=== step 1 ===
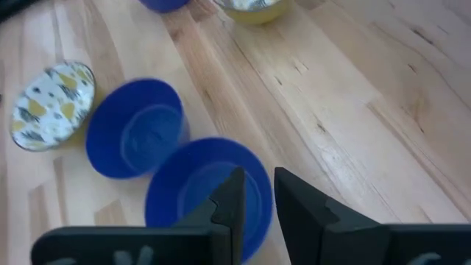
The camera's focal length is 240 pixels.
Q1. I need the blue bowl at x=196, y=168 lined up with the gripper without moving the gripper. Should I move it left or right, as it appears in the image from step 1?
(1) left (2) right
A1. 2

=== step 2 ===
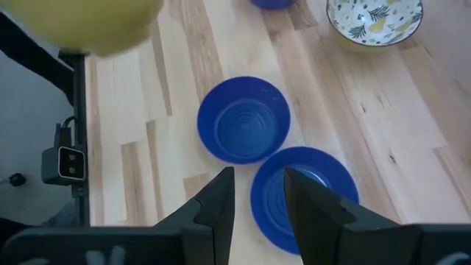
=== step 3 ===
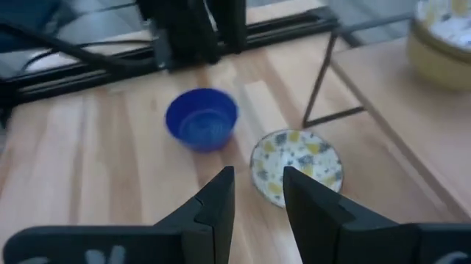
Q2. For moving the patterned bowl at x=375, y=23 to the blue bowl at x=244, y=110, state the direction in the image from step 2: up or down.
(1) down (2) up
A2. 1

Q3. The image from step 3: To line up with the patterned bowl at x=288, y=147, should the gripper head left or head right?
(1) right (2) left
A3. 1

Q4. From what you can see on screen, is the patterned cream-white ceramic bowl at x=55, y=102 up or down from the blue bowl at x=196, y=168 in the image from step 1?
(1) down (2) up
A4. 2

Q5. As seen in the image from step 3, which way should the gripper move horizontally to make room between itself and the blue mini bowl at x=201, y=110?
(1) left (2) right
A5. 2

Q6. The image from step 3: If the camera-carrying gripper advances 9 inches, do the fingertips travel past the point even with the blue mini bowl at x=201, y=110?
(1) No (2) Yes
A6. 1

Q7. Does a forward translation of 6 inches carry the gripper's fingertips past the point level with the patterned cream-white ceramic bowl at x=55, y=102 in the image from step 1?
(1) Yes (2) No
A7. 2

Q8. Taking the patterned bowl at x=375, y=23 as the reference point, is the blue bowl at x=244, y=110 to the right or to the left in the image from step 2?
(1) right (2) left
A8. 2

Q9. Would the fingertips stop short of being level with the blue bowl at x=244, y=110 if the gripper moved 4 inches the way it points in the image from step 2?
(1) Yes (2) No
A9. 1

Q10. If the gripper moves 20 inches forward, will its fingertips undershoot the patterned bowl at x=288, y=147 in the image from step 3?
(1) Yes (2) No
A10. 2

